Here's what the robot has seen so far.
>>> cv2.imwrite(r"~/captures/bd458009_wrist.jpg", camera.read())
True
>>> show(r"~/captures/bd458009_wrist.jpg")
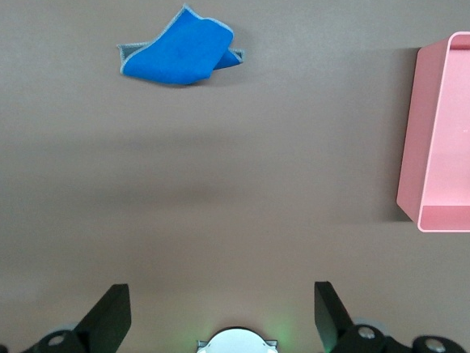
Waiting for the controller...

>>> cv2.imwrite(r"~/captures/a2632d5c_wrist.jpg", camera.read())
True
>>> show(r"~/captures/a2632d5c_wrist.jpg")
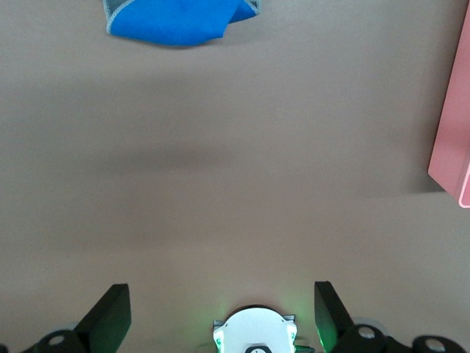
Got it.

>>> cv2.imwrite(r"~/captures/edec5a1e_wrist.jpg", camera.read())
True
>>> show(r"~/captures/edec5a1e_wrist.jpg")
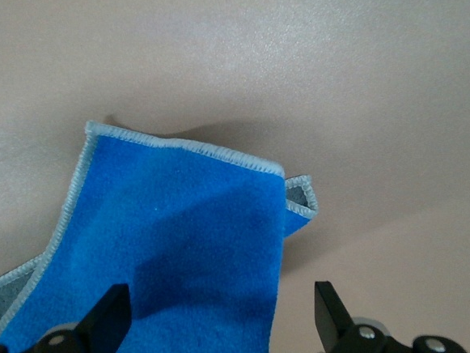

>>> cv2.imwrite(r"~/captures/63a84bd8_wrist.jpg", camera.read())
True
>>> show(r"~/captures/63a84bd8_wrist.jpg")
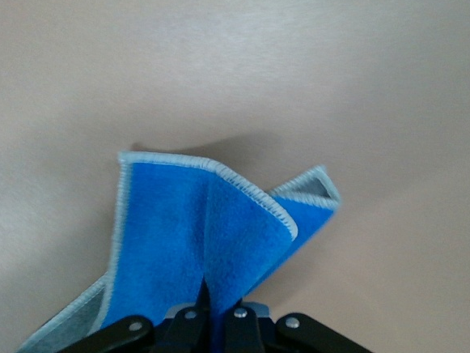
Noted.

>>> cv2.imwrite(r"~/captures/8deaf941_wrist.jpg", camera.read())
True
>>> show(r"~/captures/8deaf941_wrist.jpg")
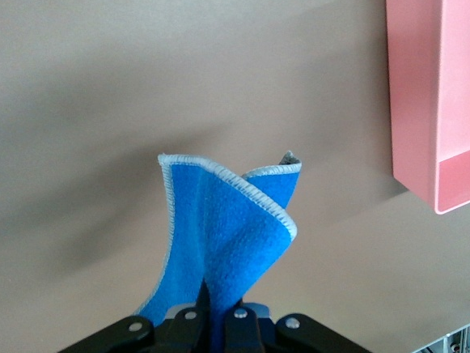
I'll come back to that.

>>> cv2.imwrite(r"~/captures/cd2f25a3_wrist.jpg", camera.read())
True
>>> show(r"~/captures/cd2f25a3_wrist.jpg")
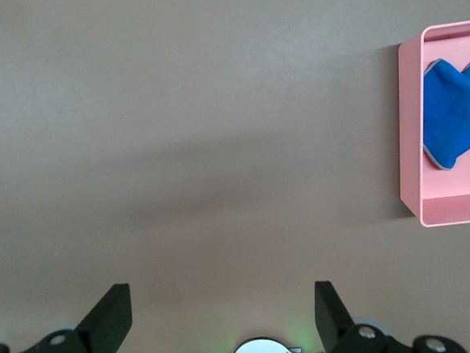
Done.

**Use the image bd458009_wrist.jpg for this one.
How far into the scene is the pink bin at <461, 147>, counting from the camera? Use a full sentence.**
Seen from the camera, the pink bin at <461, 147> lies at a depth of 58.3cm.

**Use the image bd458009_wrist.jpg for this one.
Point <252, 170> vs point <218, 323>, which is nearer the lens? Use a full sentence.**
Between point <252, 170> and point <218, 323>, the one closer to the camera is point <252, 170>.

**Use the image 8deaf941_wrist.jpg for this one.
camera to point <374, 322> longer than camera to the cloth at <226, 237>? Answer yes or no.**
Yes

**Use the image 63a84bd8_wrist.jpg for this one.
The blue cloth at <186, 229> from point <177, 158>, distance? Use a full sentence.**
Point <177, 158> lies at a distance from the blue cloth at <186, 229> of about 3.6cm.

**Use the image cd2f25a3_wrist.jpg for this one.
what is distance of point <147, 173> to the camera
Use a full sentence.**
The depth at point <147, 173> is 64.3cm.

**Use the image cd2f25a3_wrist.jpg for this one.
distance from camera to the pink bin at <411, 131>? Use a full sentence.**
The depth at the pink bin at <411, 131> is 52.5cm.

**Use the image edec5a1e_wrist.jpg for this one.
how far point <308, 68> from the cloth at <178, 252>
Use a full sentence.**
The distance from point <308, 68> to the cloth at <178, 252> is 12.1cm.

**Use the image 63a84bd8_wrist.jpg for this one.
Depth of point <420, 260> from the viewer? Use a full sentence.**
Seen from the camera, point <420, 260> lies at a depth of 21.5cm.

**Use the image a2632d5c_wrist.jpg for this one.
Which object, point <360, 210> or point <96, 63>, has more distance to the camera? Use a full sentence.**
Between point <96, 63> and point <360, 210>, the one that lies farther from the camera is point <360, 210>.

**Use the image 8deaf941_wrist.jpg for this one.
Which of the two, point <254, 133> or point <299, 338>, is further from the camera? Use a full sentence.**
Comparing point <254, 133> with point <299, 338>, the object at greater depth is point <254, 133>.

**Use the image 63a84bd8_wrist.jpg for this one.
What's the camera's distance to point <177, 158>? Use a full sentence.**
The picture puts point <177, 158> at a depth of 16.5cm.

